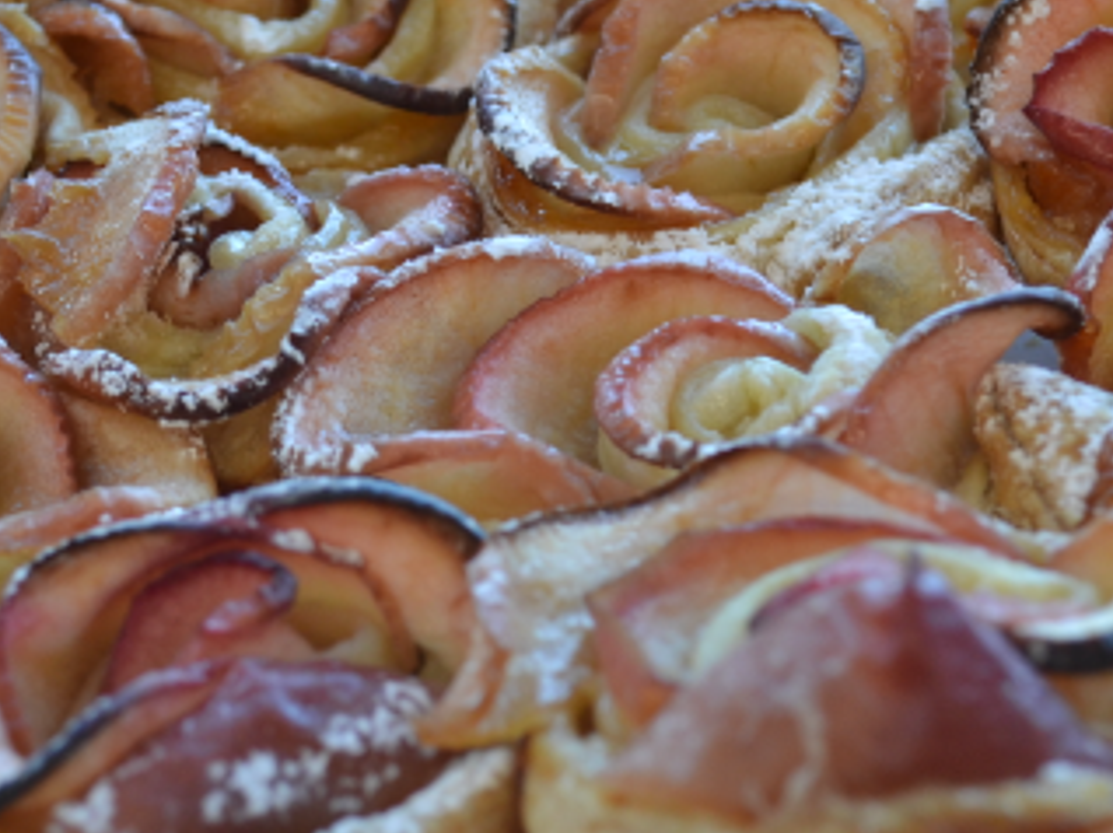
Query: Guess how far pixel (376, 558) is from the lens. Measure in meters. Number only.
Result: 0.269
Query: Range to the dessert pastry at (652, 365)? Measure in meters. Number only.
Result: 0.294
Query: How far off is the caramelized apple slice at (631, 533) from whoever took this picture? Measure in meters. Number only.
Result: 0.268
Query: Which would the camera see as farther away: pixel (810, 463) or pixel (1058, 222)?
Result: pixel (1058, 222)
Query: Tell me how far into the scene pixel (484, 190) sits, measured from the camera. Measure in meters. Number only.
Result: 0.336
